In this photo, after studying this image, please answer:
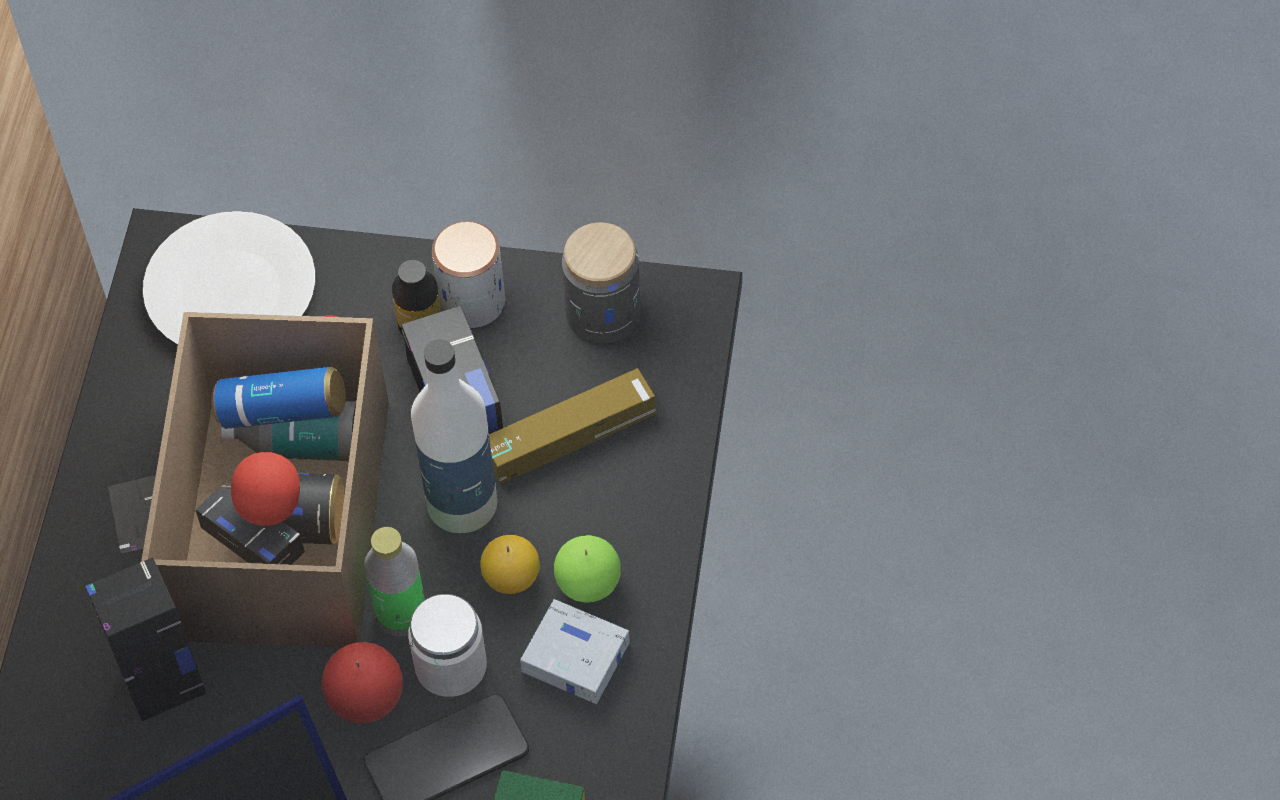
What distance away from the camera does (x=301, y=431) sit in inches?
116.34

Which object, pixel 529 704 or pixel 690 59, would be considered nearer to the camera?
pixel 529 704

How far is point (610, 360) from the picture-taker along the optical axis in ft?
10.06

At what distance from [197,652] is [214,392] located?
274mm

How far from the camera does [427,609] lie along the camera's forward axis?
2.80 m

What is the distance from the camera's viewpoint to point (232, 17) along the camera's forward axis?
4.22 meters

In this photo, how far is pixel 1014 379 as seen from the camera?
3.85 meters

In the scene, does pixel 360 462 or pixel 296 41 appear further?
pixel 296 41

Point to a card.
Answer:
[132, 511]

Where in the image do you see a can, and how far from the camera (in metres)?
(469,271), 3.000 metres

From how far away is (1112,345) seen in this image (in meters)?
3.88

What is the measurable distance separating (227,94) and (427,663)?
1582 mm

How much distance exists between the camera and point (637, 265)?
3.00 metres

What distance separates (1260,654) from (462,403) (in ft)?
4.40

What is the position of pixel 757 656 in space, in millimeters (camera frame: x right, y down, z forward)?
(154, 337, 3638)

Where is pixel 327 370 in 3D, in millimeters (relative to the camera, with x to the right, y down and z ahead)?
(-327, -31, 2903)

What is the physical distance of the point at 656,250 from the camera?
397.8 centimetres

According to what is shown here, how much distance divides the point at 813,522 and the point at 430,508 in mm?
920

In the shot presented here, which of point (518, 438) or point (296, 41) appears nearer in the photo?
point (518, 438)
